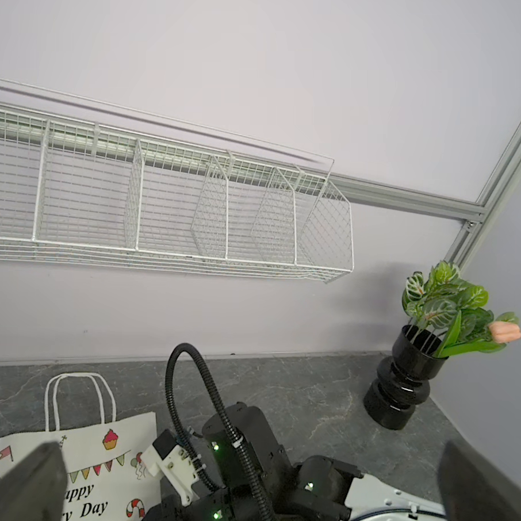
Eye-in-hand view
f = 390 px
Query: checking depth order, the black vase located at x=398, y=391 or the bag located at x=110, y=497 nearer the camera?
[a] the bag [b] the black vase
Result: [a] the bag
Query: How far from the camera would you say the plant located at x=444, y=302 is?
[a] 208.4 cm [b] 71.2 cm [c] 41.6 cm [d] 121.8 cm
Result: [b] 71.2 cm
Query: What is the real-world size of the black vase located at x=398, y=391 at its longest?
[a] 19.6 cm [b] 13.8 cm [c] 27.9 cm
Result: [a] 19.6 cm
